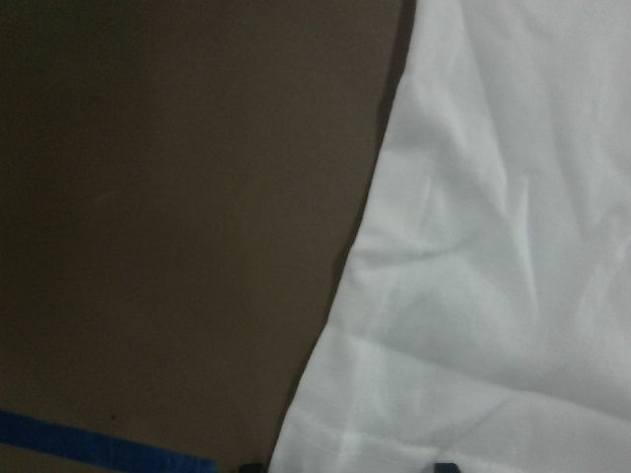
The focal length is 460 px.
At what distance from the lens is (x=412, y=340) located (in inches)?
5.92

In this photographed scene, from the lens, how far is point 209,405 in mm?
146

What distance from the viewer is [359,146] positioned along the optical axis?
14.8 centimetres

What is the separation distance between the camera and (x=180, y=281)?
0.474 ft

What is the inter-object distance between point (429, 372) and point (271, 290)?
59 mm

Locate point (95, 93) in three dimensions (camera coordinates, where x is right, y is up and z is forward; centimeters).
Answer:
(-6.8, 4.5, 14.1)

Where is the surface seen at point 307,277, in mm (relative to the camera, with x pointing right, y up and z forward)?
(-3, -12, 148)

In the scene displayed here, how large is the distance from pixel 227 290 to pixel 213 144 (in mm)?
46

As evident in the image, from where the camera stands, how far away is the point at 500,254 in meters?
0.152

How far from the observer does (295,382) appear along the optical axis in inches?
5.83

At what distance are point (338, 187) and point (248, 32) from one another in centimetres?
5.7

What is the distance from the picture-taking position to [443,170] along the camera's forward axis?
150 millimetres

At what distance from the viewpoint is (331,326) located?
14.9 cm

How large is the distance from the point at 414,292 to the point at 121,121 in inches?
4.22

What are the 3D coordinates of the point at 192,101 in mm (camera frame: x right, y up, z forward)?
(-39, 43, 144)

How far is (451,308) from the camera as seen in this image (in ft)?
0.494

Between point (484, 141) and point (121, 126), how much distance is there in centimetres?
11.6

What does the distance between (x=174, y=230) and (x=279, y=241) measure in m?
0.033
